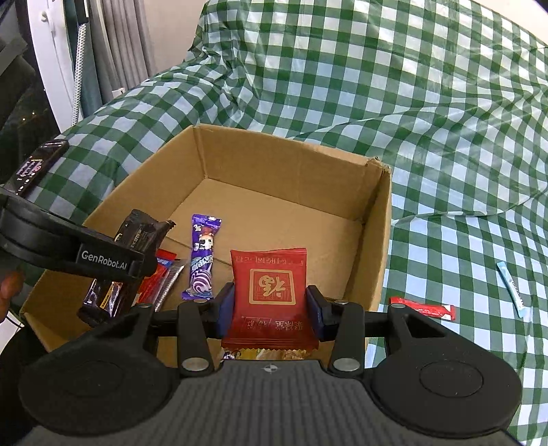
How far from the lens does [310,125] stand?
0.52m

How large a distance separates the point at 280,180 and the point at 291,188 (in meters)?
0.02

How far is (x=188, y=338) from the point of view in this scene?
0.07m

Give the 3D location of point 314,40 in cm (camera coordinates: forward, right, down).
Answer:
(44.5, 9.2, -41.2)

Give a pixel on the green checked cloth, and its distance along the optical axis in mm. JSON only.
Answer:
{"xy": [427, 102], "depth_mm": 405}

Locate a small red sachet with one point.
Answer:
(425, 308)

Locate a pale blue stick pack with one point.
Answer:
(510, 288)

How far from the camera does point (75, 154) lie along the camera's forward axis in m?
0.27

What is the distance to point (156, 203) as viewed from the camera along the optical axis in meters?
0.32

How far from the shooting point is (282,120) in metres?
0.54

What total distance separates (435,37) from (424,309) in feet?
1.75

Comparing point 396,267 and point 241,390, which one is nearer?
point 241,390

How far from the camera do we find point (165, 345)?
0.23 meters

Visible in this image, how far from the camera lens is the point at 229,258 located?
1.024 feet

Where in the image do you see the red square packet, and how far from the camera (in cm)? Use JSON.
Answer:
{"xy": [270, 292], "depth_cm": 14.1}

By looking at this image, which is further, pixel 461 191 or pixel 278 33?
pixel 278 33

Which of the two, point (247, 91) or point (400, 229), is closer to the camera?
point (400, 229)

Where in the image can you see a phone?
[37, 164]

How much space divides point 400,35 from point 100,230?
0.63 metres

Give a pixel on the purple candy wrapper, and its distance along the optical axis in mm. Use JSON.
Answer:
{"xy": [202, 257], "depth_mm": 286}

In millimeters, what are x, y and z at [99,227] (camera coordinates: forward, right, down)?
(237, -190, -3)

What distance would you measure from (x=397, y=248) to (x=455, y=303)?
12.5 cm

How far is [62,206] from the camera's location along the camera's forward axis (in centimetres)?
23.6
